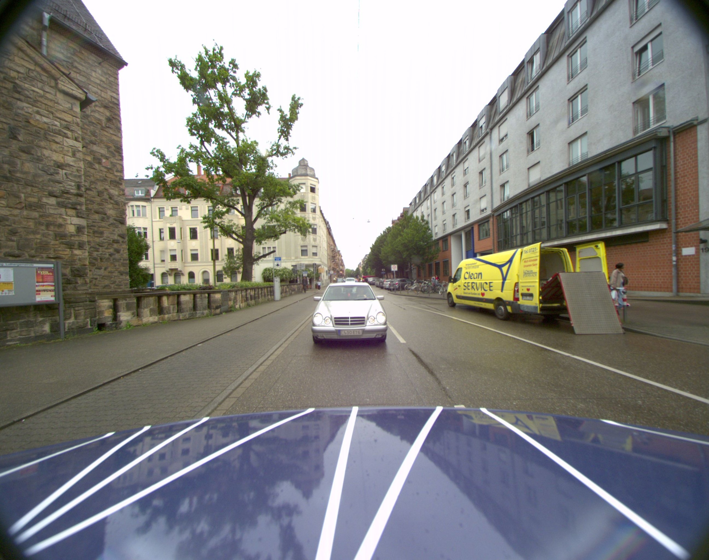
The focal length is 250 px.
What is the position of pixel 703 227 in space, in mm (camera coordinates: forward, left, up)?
(10089, -14080, 2237)

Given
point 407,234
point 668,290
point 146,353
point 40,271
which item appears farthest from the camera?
point 407,234

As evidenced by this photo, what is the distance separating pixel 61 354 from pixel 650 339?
1406 centimetres

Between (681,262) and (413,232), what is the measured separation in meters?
25.5

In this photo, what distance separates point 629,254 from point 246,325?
61.0ft

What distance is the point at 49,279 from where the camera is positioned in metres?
6.21

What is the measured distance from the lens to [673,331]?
21.2 ft

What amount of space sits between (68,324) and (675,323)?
1704cm

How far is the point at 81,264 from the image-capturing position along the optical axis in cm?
692

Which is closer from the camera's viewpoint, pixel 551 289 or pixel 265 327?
pixel 551 289

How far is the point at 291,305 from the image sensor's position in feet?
52.5

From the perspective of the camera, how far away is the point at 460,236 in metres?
35.1

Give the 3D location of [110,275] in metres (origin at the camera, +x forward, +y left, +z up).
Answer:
(9.93, 9.81, 0.30)

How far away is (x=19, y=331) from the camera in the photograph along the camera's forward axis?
5.91 m

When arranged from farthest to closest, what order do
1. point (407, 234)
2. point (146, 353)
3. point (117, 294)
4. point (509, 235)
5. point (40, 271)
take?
1. point (407, 234)
2. point (509, 235)
3. point (117, 294)
4. point (40, 271)
5. point (146, 353)

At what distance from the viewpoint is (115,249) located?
1013cm

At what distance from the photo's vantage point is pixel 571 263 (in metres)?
7.99

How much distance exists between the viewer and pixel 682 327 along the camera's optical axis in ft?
22.4

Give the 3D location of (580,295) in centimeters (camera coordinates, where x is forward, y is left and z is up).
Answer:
(664, -600, -35)

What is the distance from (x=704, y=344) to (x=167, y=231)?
2079 inches

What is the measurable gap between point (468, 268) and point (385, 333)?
7.44m

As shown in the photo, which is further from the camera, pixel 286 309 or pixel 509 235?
pixel 509 235

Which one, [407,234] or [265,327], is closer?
[265,327]
